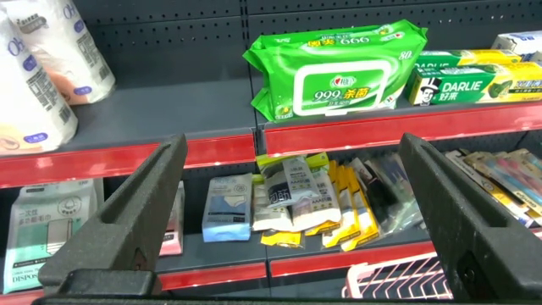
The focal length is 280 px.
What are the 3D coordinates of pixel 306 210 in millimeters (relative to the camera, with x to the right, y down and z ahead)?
(97, 156, 741)

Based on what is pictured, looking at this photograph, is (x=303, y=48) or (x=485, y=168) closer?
(x=303, y=48)

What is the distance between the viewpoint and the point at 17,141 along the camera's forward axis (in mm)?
331

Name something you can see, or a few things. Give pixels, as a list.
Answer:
- pink basket (398, 280)

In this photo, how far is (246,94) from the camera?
447 millimetres

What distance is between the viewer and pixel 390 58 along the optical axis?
33.0 centimetres

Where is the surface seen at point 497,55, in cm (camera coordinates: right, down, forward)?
(33.9, -14.6, 41.0)

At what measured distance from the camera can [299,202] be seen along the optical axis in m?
0.745

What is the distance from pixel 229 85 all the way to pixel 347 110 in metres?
0.206

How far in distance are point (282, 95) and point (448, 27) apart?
0.528m

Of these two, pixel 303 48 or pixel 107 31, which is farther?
pixel 107 31

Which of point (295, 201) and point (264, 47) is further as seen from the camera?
point (295, 201)

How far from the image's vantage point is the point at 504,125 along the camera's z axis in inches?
16.09

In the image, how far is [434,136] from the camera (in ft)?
1.351

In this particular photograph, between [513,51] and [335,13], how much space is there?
313 mm

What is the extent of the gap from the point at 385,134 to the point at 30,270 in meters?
0.815

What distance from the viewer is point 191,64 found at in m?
0.521

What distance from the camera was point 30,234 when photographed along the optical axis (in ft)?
2.137
